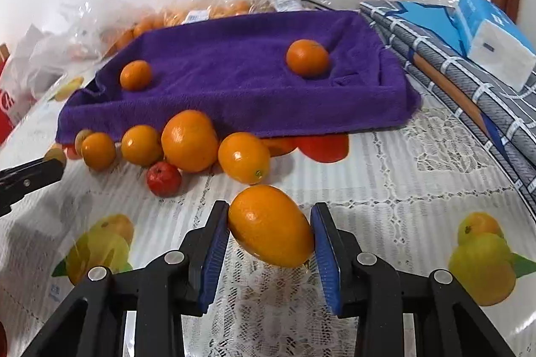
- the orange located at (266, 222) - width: 29mm
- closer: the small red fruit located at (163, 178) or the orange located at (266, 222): the orange
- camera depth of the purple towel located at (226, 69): 283mm
